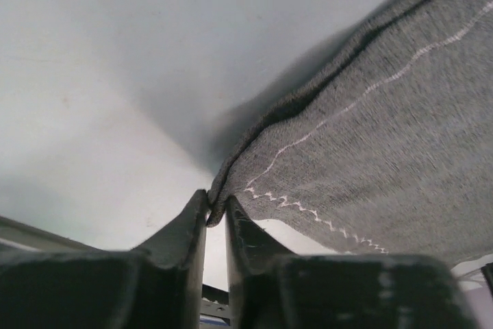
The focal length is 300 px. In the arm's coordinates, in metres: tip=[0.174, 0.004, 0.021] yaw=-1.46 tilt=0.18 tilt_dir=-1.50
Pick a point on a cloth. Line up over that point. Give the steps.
Cloth: pixel (370, 162)
Where the gripper would land: (210, 175)
Error right in the image ≈ 0.090 m
Error up in the image ≈ -0.001 m
Image right, in the arm's axes = (cos(yaw), sin(yaw)) = (cos(-1.46), sin(-1.46)) = (0.111, -0.994)
Image up, in the arm's axes = (-sin(yaw), cos(yaw)) = (0.994, 0.111)
Move = error right · image right + error up · image up = 0.090 · (0.111, -0.994) + (-0.001) · (0.994, 0.111) = (0.009, -0.090) m
Goal = tip + move = (0.174, 0.004) + (0.009, -0.090) = (0.183, -0.086) m
Distance to move = √(0.009² + (-0.090)²) = 0.090 m
Lined up to begin with (within 0.02 m)? 0.090 ≥ 0.02, so no
